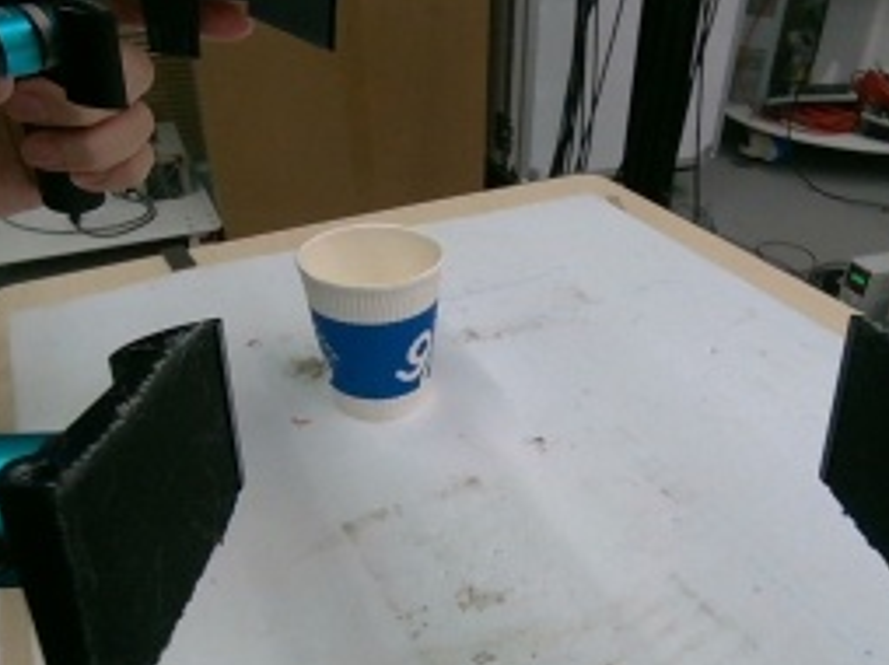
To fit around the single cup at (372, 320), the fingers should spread 7 cm.
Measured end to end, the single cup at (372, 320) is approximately 11 cm.
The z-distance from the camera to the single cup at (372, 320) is 39 cm.
